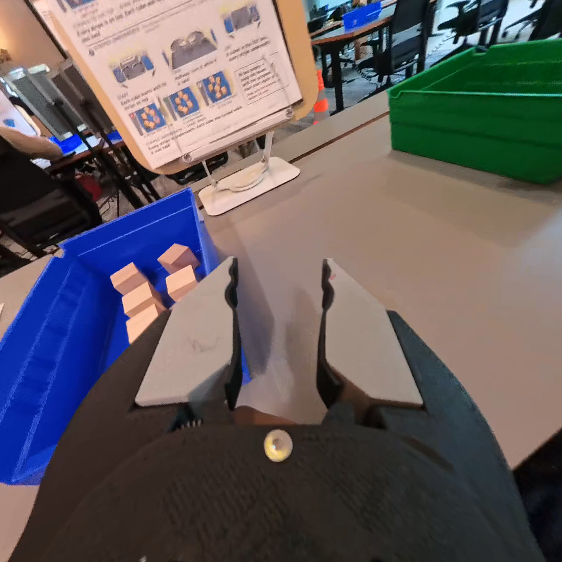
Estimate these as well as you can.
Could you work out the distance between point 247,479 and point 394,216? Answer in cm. roughly 37.6 centimeters
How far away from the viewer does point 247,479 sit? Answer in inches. Maybe 1.8 inches.
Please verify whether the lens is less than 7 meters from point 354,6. Yep
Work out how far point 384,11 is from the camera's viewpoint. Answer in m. Approximately 2.341 meters.
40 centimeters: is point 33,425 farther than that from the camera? Nope
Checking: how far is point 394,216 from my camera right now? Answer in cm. The depth is 35.0 centimeters.
